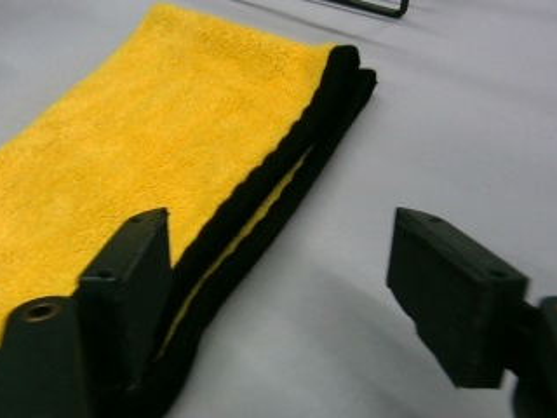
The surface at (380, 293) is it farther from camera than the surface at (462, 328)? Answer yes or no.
yes
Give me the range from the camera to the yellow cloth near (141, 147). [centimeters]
17.3
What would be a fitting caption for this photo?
A robot gripper beside a folded yellow cloth with black edging.
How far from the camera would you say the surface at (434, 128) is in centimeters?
17.4
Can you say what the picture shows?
A folded, fluffy yellow cloth with a black border lies on a plain pale grey surface, with two black gripper fingers in the foreground and part of a thin black object at the top edge.
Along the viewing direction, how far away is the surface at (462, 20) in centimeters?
21.4
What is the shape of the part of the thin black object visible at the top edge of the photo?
It is a thin bar with a rounded bend at its right end.
